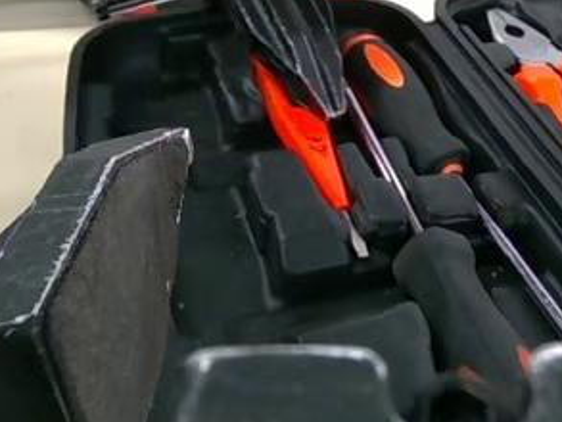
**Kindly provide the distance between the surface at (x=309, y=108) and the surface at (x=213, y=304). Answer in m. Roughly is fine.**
Roughly 0.08 metres.

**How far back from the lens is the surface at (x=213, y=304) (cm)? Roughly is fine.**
23 centimetres, roughly.

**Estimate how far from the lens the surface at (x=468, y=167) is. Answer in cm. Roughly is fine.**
Somewhere near 25 centimetres.

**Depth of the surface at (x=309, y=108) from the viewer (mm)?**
262 millimetres, roughly.

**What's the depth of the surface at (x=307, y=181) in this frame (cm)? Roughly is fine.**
The depth is 24 centimetres.

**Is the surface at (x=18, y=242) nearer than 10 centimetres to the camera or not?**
yes

